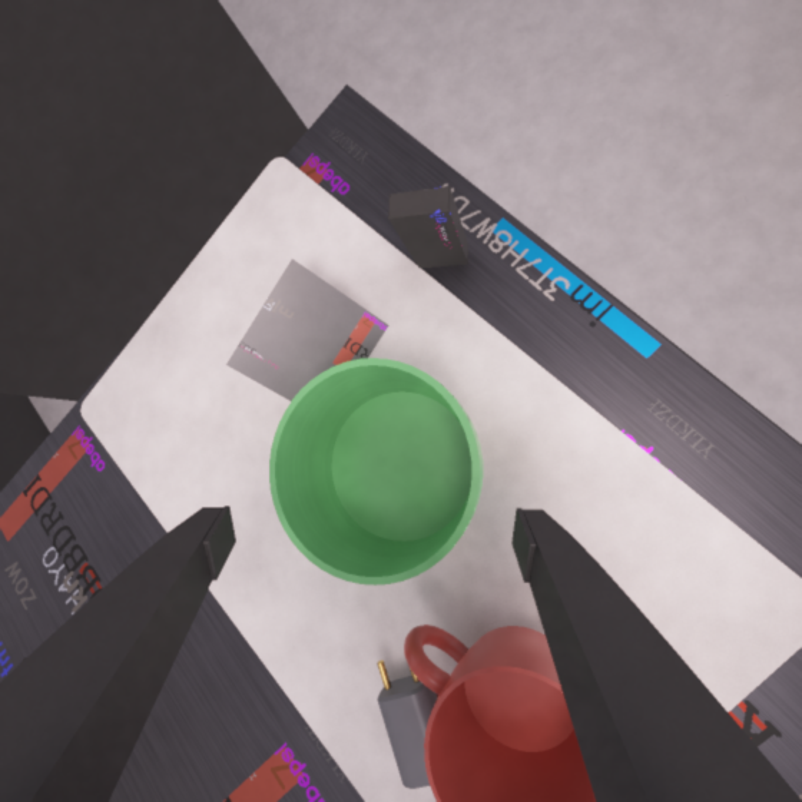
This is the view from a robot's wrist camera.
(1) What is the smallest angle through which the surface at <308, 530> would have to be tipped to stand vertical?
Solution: roughly 3 degrees
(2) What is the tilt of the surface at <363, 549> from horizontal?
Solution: roughly 82 degrees
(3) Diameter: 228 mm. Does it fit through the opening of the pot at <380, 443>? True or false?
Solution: false
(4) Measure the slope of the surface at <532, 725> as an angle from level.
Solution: roughly 0 degrees
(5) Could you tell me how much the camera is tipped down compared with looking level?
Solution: roughly 72 degrees
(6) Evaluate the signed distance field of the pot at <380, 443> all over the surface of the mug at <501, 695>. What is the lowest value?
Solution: roughly 31 mm
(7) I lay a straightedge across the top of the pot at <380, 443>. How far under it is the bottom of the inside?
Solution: roughly 57 mm
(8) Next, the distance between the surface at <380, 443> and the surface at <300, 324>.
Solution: roughly 92 mm
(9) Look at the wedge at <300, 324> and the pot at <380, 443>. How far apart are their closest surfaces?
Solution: roughly 12 mm
